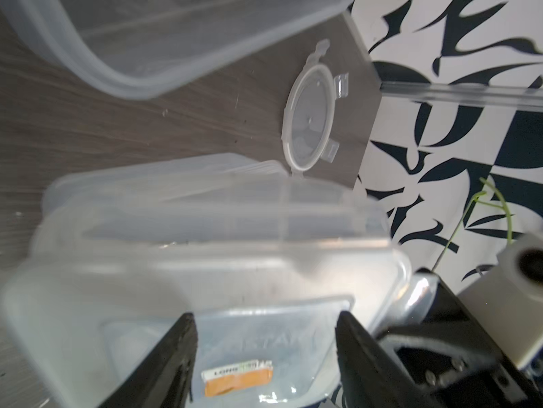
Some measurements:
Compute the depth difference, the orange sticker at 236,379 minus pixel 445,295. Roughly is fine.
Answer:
-4 centimeters
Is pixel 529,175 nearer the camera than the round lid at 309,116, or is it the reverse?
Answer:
the round lid at 309,116
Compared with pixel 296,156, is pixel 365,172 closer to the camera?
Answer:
no
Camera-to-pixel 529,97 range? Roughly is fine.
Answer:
54 centimeters
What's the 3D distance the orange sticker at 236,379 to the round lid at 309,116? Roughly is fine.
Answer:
33 centimeters
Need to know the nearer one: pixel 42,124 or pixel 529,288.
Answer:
pixel 42,124
